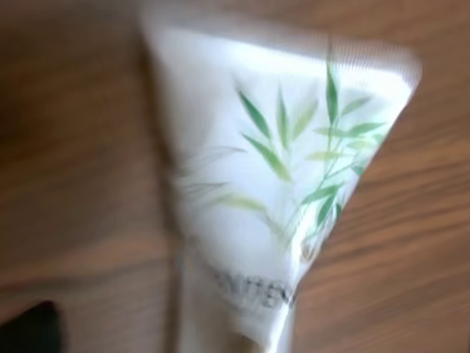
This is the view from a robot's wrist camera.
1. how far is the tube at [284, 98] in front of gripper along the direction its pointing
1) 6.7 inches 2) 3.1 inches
2)
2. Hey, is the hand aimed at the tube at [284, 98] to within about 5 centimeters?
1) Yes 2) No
1)
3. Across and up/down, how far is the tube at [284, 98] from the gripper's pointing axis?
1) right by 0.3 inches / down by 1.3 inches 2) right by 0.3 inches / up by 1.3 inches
2)
